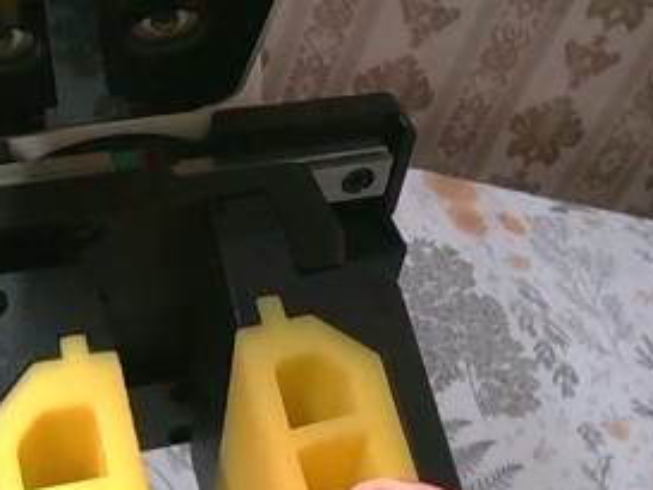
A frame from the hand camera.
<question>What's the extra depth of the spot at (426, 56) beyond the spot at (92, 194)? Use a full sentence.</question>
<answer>Compared with the spot at (92, 194), the spot at (426, 56) is farther from the lens by 62.4cm.</answer>
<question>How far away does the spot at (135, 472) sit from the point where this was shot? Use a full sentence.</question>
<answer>Relative to the camera, the spot at (135, 472) sits at a depth of 11.6cm.</answer>
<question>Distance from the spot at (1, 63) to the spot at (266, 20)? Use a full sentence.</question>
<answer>The direct distance between the spot at (266, 20) and the spot at (1, 63) works out to 2.9cm.</answer>
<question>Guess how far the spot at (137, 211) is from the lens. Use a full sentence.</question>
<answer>In camera coordinates, the spot at (137, 211) has a depth of 13.6cm.</answer>
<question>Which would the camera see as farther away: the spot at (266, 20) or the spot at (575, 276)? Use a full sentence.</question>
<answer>In terms of distance to the camera, between the spot at (266, 20) and the spot at (575, 276) the larger belongs to the spot at (575, 276).</answer>
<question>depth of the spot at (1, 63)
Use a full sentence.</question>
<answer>The distance between the lens and the spot at (1, 63) is 9.7cm.</answer>
